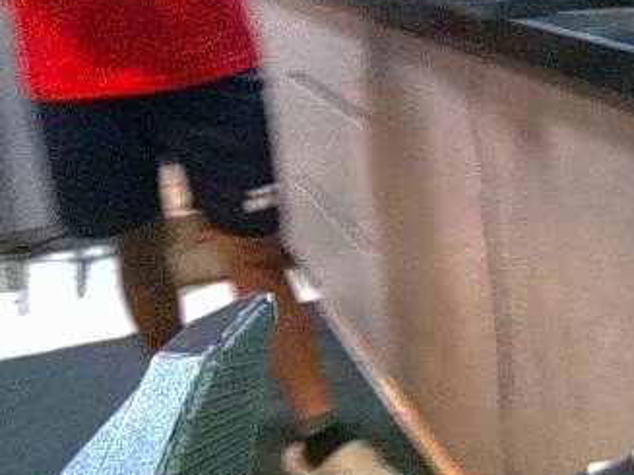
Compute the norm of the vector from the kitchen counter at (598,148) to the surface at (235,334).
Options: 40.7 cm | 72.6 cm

72.6 cm

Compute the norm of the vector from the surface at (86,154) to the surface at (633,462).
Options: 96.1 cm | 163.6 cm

96.1 cm

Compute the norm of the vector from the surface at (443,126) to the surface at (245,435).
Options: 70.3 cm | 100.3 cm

100.3 cm

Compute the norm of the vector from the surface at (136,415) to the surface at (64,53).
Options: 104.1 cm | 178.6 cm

104.1 cm

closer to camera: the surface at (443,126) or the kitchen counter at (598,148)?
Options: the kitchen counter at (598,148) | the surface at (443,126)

the kitchen counter at (598,148)

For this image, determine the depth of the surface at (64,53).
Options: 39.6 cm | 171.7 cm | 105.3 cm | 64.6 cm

105.3 cm

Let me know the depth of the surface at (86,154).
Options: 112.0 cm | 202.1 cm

112.0 cm

